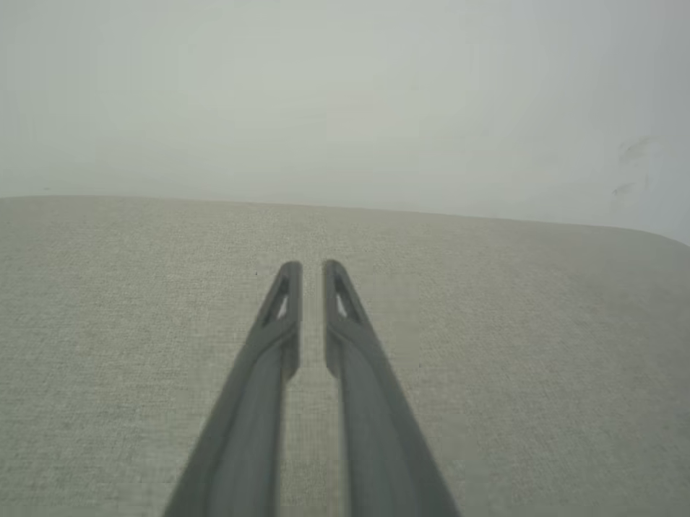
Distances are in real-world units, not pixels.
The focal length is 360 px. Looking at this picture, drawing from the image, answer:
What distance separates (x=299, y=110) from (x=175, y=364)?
47.5 cm

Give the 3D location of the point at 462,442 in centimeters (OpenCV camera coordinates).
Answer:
(7.1, 11.1, 22.0)

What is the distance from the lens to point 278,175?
63.5 cm

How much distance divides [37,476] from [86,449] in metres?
0.023

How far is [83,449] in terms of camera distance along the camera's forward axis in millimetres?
178

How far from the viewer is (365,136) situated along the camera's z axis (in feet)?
2.045

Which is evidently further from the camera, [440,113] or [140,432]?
[440,113]

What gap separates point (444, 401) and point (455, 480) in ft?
0.157

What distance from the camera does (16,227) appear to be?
1.134 ft

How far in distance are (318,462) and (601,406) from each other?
0.672 feet

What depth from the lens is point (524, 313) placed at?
1.082ft

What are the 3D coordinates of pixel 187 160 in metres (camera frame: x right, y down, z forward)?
(-0.272, -0.170, 0.594)

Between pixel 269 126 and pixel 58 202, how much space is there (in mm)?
325

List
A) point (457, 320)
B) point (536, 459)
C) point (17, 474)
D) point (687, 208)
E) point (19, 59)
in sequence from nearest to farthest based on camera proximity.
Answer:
point (17, 474), point (536, 459), point (457, 320), point (19, 59), point (687, 208)

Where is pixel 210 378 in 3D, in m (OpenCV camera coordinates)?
(-0.086, 0.076, 0.225)

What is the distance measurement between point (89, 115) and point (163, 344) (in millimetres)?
500

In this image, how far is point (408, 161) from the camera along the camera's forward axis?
0.661 metres

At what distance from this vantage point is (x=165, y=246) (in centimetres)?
34.3

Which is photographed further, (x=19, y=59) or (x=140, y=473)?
(x=19, y=59)

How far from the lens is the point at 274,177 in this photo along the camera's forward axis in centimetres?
63.6

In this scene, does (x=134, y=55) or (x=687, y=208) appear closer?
(x=134, y=55)

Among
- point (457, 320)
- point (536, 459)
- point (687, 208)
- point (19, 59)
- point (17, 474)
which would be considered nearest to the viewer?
point (17, 474)

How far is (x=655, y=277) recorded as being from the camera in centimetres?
43.5
